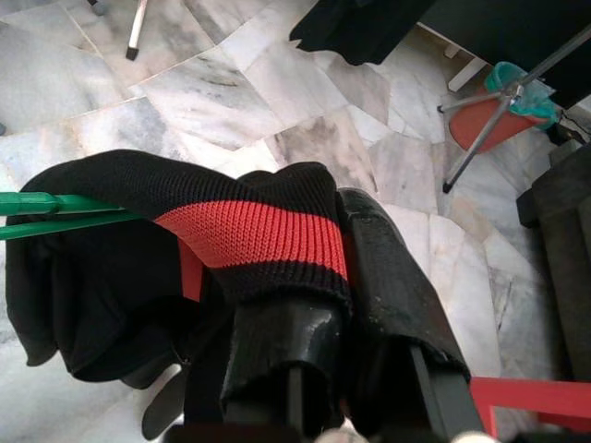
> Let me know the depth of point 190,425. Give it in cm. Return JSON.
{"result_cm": 5.5}
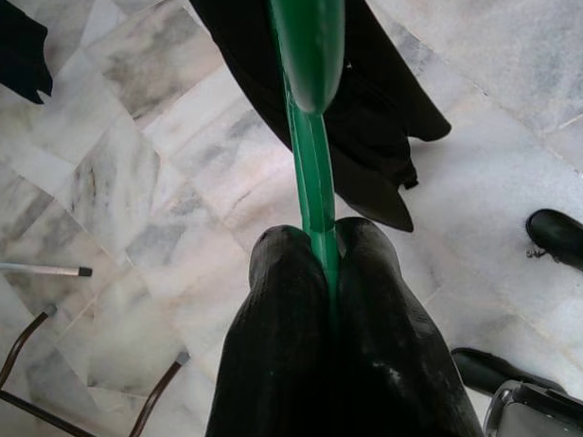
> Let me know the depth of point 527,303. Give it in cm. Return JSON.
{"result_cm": 67.1}
